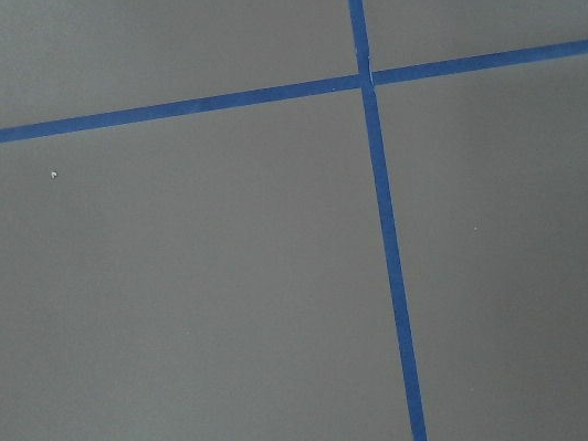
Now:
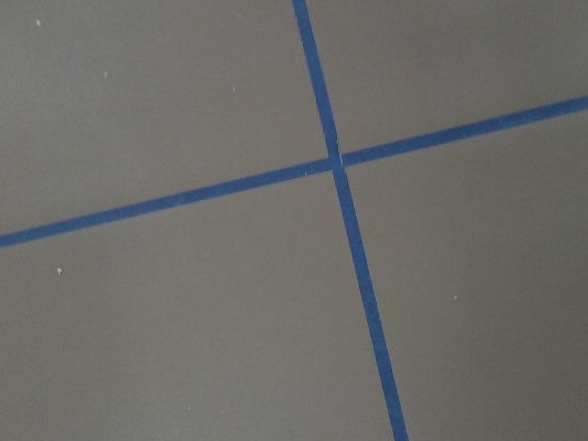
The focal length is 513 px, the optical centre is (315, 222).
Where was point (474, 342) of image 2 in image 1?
[492, 274]
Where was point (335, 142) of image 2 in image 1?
[367, 58]
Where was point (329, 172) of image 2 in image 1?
[358, 90]
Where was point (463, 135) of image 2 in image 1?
[498, 63]
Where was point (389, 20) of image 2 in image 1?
out of view
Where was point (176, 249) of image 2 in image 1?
[186, 158]
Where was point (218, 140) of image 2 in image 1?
[242, 46]
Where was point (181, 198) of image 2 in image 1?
[197, 104]
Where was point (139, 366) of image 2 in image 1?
[134, 281]
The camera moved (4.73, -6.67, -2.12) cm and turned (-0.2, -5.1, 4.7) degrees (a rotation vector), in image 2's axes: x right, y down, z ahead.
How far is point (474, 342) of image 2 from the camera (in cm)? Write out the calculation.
Same point in image 1: (492, 274)
Lens distortion: small
Corrected for the turn = (492, 274) rotated by (0.2, 5.1, -4.7) degrees = (549, 257)
Disparity in y = 257 − 342 = -85 px
Pixels from centre = 257 − 222 = 35 px
Depth = (focal length × move down − pixels from centre × move ahead) ÷ disparity = (513 × (-6.67) − 35 × (-2.12)) ÷ (-85) = (-3421.71 − (-74.2)) ÷ (-85) = -3347.51 ÷ (-85) = 39.4 cm
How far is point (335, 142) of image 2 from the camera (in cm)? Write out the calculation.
Same point in image 1: (367, 58)
Lens distortion: small
Corrected for the turn = (367, 58) rotated by (0.2, 5.1, -4.7) degrees = (400, 48)
Disparity in y = 48 − 142 = -94 px
Pixels from centre = 48 − 222 = -174 px
Depth = (focal length × move down − pixels from centre × move ahead) ÷ disparity = (513 × (-6.67) − (-174) × (-2.12)) ÷ (-94) = (-3421.71 − 368.88) ÷ (-94) = -3790.59 ÷ (-94) = 40.3 cm
